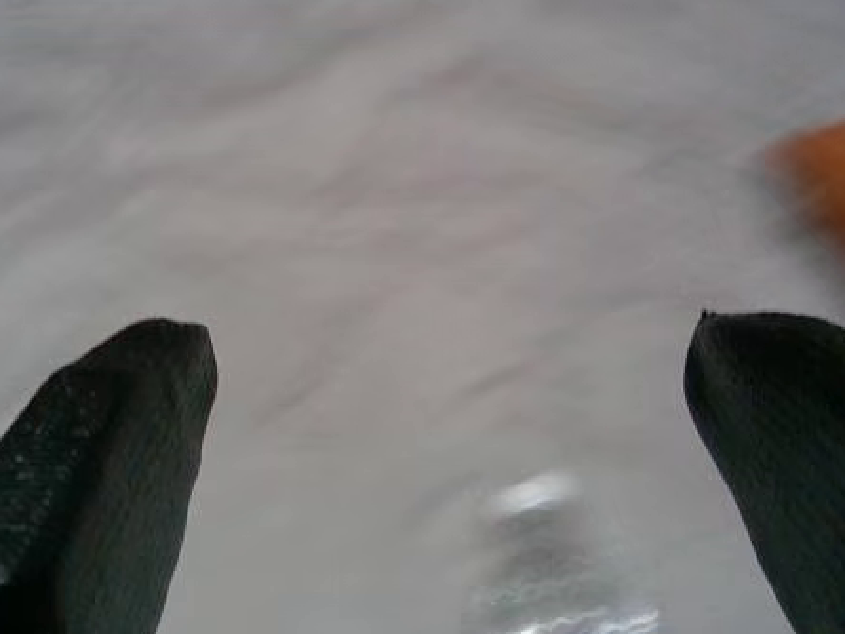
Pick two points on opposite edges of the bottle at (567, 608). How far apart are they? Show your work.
Real size ≈ 7.5 cm
Endpoints: (467, 617), (640, 603)
Size in pixels = √((640 - 467)² + (617 - 603)²) = 174 px
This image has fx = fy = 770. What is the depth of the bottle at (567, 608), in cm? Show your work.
Depth = focal length × real size / size in pixels = 770 × 7.5 / 174 = 33.2 cm
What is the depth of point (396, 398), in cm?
42.1
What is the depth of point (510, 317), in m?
0.460
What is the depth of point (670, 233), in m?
0.500
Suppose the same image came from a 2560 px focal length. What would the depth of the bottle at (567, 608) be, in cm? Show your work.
Depth = focal length × real size / size in pixels = 2560 × 7.5 / 174 = 110.3 cm
